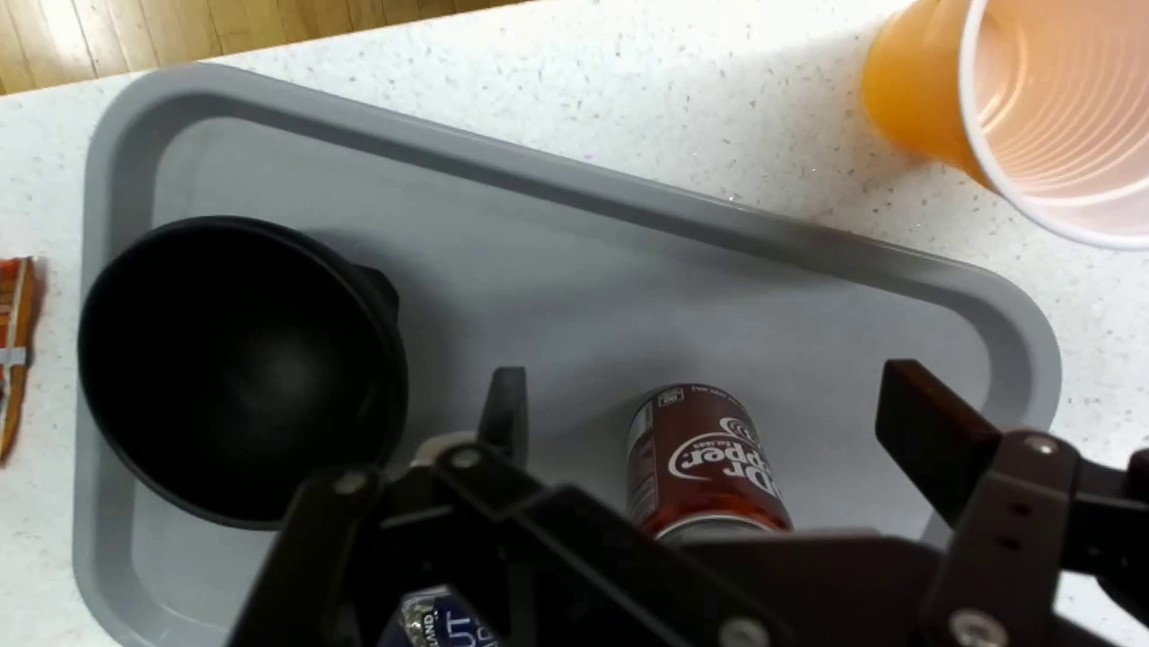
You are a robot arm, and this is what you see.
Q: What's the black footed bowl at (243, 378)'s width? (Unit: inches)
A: 4.8 inches
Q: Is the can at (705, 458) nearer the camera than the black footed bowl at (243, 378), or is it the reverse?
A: the can
